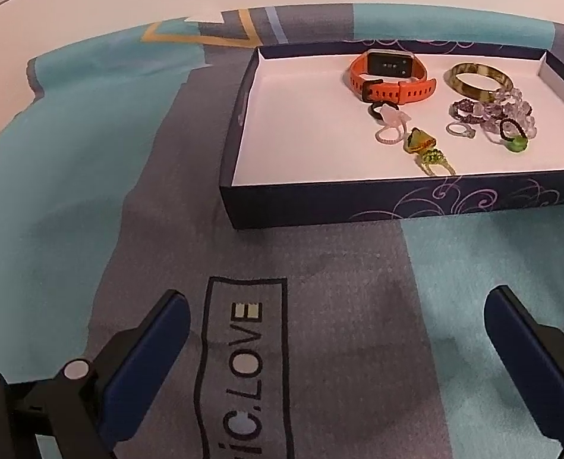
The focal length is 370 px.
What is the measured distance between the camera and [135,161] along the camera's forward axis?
25.4 cm

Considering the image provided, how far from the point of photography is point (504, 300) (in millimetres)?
92

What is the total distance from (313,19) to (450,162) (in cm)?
22.8

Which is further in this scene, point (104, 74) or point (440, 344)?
point (104, 74)

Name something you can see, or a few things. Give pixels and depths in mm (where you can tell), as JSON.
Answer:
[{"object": "orange watch", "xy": [389, 79]}, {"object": "purple bead bracelet", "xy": [496, 114]}, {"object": "dark blue tray", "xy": [440, 203], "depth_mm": 182}, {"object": "green hair tie", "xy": [514, 139]}, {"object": "green bangle", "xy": [478, 79]}]

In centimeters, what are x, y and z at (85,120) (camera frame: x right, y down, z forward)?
(-19.6, -9.9, 31.1)

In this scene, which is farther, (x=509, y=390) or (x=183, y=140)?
(x=183, y=140)

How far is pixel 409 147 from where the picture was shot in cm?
22.6

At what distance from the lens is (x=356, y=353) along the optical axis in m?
0.151

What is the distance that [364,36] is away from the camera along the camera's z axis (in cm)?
34.1

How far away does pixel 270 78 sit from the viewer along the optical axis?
30.8cm

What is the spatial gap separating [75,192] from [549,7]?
52.9 cm

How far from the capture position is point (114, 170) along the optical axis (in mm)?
250

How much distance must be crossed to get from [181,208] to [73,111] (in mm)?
227

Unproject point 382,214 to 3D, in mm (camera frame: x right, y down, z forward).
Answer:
(53, -8, 190)

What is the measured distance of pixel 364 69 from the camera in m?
0.295

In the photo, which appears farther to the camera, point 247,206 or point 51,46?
point 51,46

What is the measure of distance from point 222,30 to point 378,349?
0.351 metres
